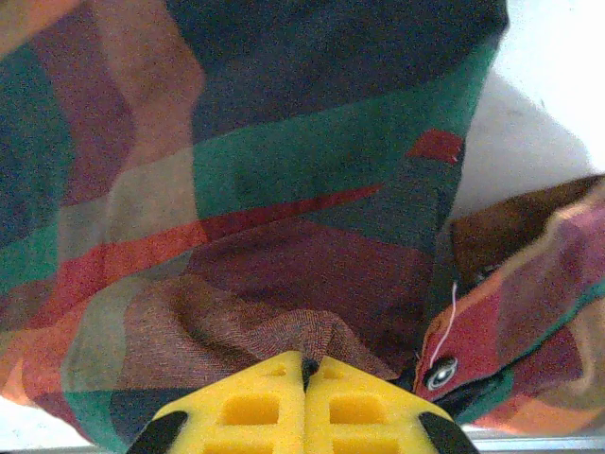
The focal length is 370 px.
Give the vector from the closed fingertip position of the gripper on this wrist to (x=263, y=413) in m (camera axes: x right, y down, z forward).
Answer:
(-0.008, 0.000, -0.022)

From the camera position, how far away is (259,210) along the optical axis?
7.19 inches

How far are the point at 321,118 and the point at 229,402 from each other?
13.5 centimetres

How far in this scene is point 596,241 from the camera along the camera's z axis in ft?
0.47

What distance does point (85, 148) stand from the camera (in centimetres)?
21.5

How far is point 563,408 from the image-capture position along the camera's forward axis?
0.18 meters

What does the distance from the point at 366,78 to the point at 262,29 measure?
5.5 centimetres

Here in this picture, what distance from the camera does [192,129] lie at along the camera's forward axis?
0.19 metres

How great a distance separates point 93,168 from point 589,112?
249 millimetres

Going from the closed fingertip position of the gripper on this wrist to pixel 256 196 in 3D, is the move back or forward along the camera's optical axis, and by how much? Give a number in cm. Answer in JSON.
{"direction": "forward", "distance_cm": 9.0}

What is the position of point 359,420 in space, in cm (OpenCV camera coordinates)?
(1.1, 3.7, 7.2)

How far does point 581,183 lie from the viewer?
165mm

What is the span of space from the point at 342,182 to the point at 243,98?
0.207 feet

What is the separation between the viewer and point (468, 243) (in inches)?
7.35

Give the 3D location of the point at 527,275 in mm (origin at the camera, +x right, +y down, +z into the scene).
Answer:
(81, 16, 132)

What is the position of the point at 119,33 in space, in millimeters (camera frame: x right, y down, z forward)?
(-96, -103, 194)

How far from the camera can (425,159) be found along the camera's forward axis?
157 mm

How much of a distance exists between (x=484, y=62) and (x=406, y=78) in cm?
3.2

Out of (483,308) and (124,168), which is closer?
(483,308)

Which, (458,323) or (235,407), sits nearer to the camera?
(235,407)

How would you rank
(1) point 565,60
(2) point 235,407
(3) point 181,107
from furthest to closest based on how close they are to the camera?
1. (3) point 181,107
2. (1) point 565,60
3. (2) point 235,407

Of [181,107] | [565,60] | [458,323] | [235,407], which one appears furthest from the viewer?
[181,107]

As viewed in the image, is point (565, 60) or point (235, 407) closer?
point (235, 407)

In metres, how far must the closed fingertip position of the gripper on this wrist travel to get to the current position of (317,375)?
0.02

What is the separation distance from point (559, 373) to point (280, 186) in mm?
145

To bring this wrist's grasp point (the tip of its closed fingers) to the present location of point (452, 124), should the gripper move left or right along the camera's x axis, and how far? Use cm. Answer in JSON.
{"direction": "right", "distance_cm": 6.3}

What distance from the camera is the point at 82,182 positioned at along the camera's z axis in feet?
0.70
